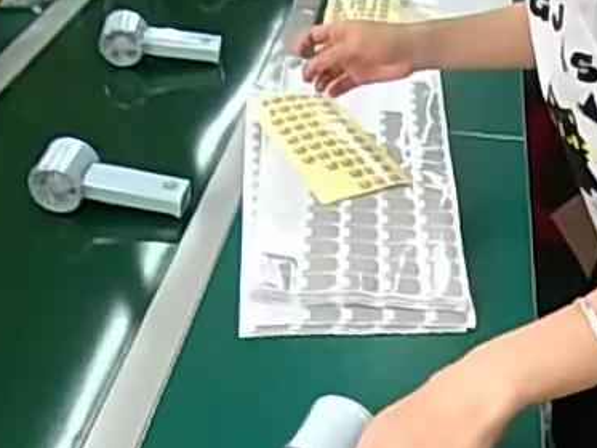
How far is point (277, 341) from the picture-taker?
792 millimetres

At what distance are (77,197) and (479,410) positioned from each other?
1.732 feet

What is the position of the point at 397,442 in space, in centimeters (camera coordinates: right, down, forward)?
(6.3, 13.8, 58.8)

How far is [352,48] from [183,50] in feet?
1.184

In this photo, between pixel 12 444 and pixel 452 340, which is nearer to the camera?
pixel 452 340

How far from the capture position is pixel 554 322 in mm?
593

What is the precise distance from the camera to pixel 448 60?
982mm

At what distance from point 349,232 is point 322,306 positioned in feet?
0.333

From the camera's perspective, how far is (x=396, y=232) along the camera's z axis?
35.72 inches

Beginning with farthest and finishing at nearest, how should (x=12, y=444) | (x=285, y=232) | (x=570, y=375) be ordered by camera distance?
(x=12, y=444) → (x=285, y=232) → (x=570, y=375)

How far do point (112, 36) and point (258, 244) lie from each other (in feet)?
1.651

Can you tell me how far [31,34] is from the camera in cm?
145.2

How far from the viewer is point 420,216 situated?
927mm

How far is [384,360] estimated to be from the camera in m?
0.796

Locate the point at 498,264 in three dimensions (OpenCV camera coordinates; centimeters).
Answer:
(18.5, 3.8, 86.0)

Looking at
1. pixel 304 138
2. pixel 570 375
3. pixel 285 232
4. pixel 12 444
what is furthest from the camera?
pixel 12 444

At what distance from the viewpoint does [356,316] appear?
816mm

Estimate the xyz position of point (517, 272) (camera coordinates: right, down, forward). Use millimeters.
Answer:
(201, 45, 851)

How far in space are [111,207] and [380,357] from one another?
0.336 metres

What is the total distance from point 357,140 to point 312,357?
33.5 centimetres

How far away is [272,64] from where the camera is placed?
4.041 feet

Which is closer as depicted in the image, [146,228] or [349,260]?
[349,260]

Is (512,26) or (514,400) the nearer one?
(514,400)
